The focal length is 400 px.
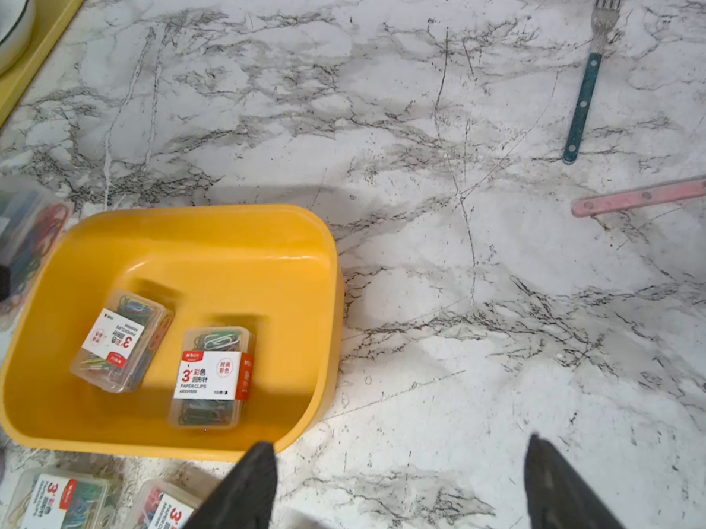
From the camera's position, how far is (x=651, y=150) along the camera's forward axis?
32.0cm

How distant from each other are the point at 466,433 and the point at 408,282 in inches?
4.63

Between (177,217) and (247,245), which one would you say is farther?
(247,245)

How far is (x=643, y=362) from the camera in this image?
272 mm

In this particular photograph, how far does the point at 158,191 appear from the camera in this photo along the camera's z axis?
44.2 cm

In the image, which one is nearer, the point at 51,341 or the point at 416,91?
the point at 51,341

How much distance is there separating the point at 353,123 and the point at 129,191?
24.7 centimetres

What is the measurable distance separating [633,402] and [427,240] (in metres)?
0.192

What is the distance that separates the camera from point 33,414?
0.330 metres

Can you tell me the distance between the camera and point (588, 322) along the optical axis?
0.290 meters

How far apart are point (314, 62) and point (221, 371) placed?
0.325 meters

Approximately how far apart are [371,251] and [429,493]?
0.593 feet

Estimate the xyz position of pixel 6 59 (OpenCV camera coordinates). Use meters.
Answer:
(-0.433, -0.244, 0.548)

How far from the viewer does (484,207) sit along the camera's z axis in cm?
34.3

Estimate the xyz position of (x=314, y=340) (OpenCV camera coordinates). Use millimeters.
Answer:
(-29, 57, 339)

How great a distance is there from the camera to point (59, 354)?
0.352 metres

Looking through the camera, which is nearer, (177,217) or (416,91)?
(177,217)

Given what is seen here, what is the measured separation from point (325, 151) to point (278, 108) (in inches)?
3.22

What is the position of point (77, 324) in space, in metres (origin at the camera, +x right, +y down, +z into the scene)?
(-0.226, 0.045, 0.366)

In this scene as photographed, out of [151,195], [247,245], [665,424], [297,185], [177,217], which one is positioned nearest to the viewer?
[665,424]

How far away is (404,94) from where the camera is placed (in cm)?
40.7

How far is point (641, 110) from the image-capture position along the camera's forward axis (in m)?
0.335

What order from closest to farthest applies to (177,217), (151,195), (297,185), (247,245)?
(177,217) → (247,245) → (297,185) → (151,195)
